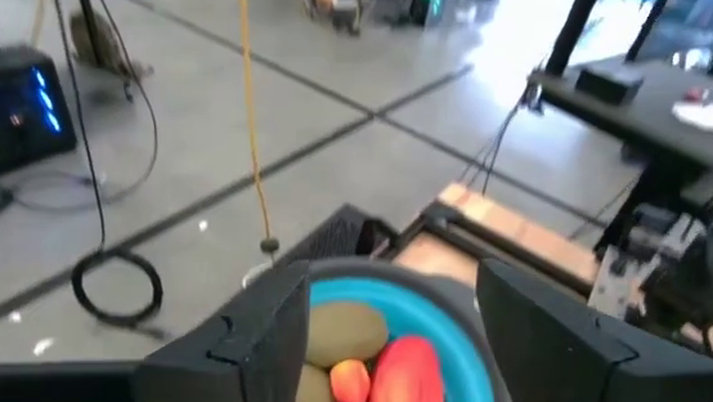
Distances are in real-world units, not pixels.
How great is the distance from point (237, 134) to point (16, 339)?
1.469 meters

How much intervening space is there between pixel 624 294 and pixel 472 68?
3523 millimetres

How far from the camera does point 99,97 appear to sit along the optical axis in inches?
101.57

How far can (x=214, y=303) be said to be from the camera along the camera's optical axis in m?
1.555

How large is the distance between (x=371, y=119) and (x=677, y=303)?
2.419 metres

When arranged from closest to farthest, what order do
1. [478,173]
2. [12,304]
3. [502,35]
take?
1. [12,304]
2. [478,173]
3. [502,35]

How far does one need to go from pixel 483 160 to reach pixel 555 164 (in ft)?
1.653

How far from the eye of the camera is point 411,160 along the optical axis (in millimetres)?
2521

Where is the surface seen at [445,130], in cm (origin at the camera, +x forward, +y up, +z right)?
(287.0, 48.2, 61.5)

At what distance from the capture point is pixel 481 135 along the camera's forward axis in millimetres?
2876

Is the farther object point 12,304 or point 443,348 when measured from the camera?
point 12,304

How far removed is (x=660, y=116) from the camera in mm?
927

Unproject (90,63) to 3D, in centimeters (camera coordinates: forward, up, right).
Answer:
(268.5, 89.7, -173.8)

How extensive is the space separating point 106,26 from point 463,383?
3.050 metres

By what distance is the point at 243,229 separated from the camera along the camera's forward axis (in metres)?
1.869

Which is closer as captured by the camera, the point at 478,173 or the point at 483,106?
the point at 478,173

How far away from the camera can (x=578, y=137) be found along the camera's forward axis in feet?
10.061

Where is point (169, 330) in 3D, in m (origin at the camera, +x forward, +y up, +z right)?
(1.445, -0.453, -0.656)

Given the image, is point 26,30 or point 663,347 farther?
point 26,30

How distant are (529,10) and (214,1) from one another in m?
3.741

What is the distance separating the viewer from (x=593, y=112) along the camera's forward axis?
37.13 inches

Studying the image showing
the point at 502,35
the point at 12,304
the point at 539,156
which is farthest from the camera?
the point at 502,35

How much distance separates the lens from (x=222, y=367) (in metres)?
0.057
